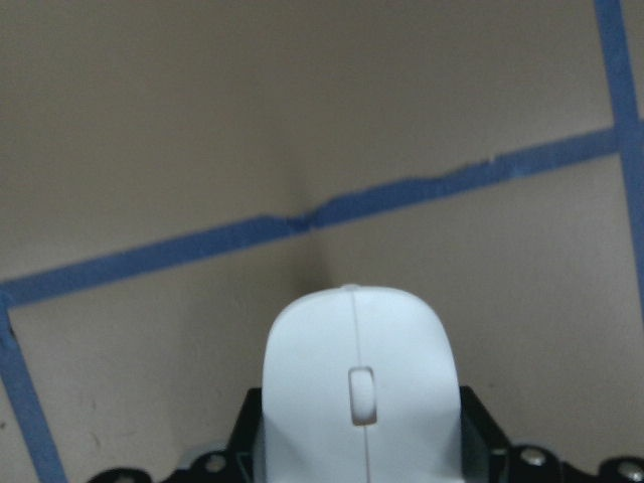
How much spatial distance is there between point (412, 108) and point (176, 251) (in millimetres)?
99

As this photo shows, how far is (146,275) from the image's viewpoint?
169 millimetres

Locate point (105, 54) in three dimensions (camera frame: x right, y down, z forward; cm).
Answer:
(-7.4, -6.3, 15.8)

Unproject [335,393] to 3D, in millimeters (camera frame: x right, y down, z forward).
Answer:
(3, 43, 132)

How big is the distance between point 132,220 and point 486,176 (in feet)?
0.425

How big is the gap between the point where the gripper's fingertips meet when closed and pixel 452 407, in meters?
0.037

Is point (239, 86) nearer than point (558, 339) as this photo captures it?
Yes

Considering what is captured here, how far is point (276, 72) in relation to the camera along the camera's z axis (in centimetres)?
16.3

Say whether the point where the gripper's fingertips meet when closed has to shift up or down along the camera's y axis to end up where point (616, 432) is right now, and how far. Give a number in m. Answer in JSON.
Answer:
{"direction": "down", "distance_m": 0.021}

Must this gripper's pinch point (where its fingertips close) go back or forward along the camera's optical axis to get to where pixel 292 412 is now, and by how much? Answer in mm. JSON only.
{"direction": "back", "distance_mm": 29}

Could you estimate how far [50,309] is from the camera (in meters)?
0.168

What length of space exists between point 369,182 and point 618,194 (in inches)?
3.79

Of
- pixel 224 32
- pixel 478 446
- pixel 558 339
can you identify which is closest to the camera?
pixel 478 446

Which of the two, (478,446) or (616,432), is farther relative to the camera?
(616,432)

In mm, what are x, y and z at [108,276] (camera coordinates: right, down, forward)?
(-78, 12, 168)

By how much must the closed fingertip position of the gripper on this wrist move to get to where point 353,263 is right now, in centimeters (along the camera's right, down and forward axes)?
(-0.1, -5.0, 1.4)

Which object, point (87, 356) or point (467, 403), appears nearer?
point (467, 403)

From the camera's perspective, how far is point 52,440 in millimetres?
175

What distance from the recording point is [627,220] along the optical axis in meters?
0.180

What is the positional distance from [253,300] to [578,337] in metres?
0.129

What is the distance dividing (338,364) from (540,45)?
0.134 m

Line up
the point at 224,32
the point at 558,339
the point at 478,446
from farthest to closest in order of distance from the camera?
the point at 558,339, the point at 224,32, the point at 478,446

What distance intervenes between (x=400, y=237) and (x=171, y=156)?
0.287ft

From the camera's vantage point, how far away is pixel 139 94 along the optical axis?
16.0 centimetres

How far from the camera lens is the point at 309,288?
174mm

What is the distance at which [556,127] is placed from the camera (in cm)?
17.3

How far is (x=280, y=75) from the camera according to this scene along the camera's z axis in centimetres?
16.3
